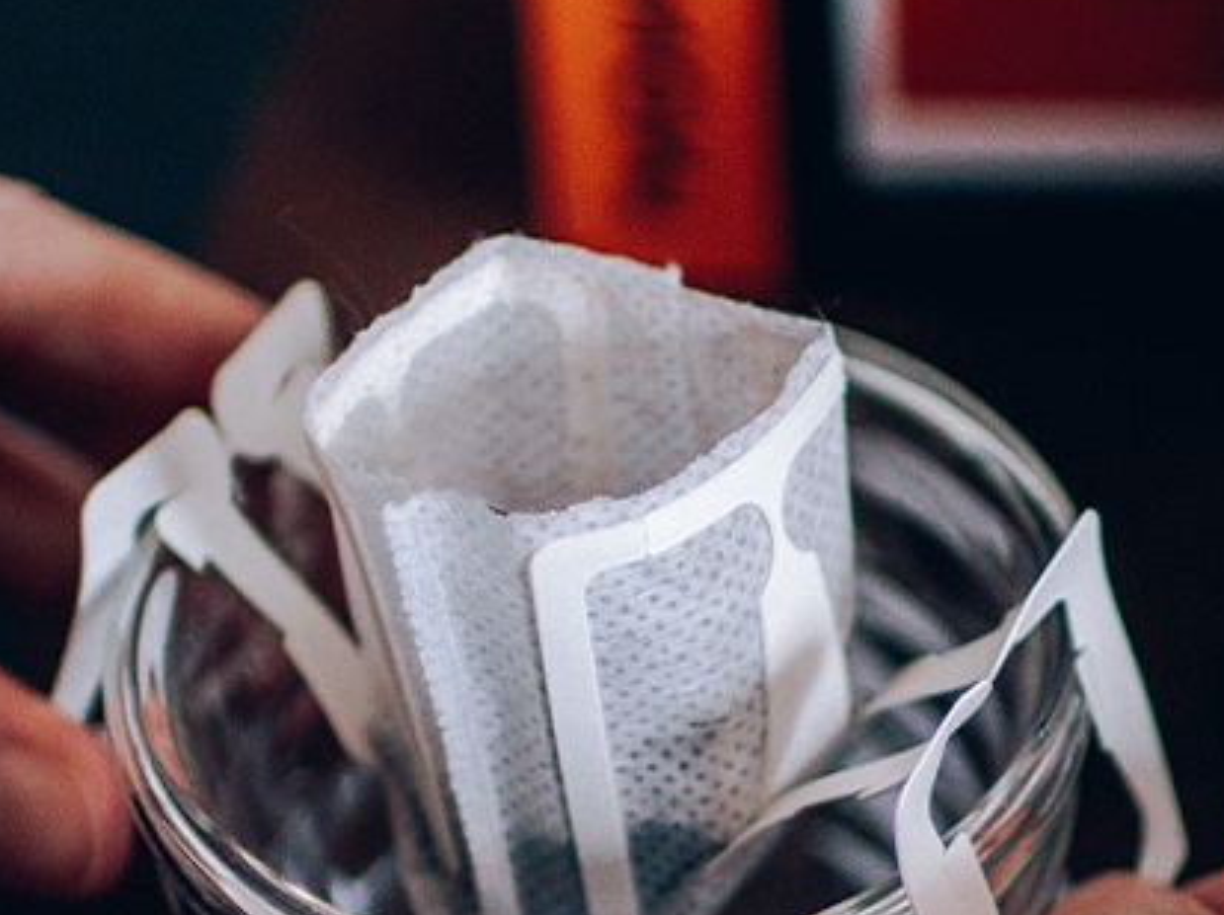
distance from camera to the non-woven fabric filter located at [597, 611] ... 275 mm
